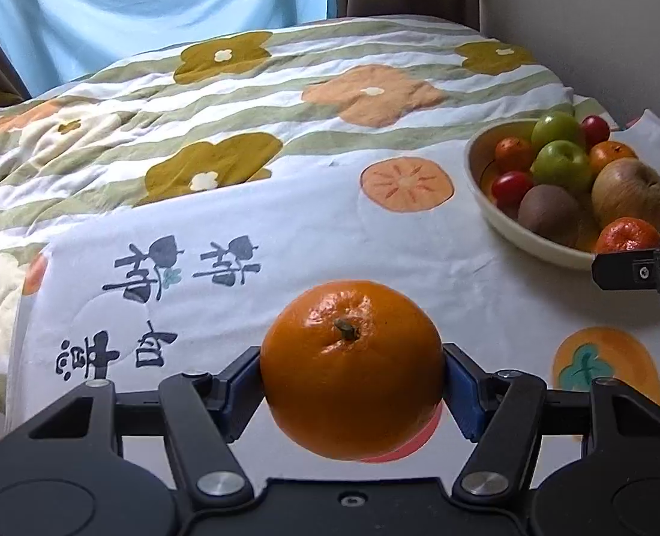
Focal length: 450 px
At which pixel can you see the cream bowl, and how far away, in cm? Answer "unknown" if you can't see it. 487,207, 31.7 centimeters
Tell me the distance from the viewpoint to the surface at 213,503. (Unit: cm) 5.9 centimeters
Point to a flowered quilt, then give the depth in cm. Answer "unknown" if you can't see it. 241,108, 88.0 centimeters
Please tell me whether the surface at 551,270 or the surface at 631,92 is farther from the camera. The surface at 631,92
